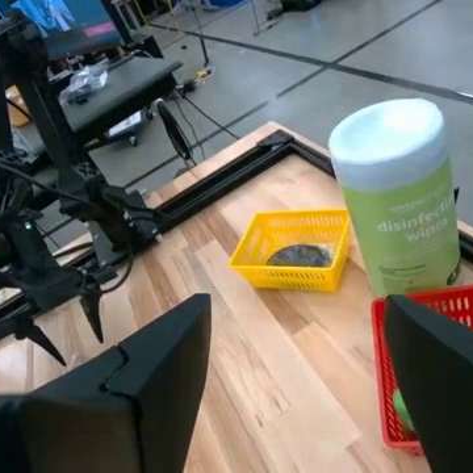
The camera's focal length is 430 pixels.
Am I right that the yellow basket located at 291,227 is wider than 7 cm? yes
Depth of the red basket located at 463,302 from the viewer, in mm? about 432 mm
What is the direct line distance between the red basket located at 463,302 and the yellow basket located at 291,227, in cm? about 27.5 cm
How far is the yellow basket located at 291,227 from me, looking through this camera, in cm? about 64.0 cm
